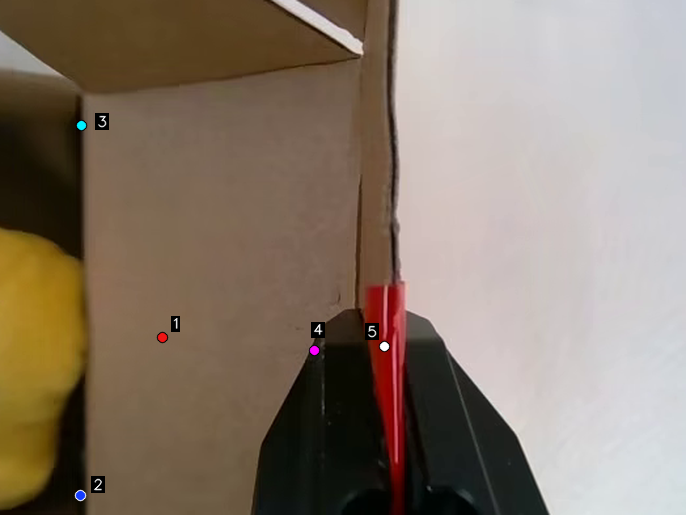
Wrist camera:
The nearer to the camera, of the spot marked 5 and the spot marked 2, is the spot marked 5.
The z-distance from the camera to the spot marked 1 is 152 millimetres.
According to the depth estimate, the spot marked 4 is 75 millimetres from the camera.
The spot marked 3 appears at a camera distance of 180 millimetres.
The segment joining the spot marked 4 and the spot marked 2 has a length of 138 millimetres.
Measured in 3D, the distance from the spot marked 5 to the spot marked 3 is 160 millimetres.
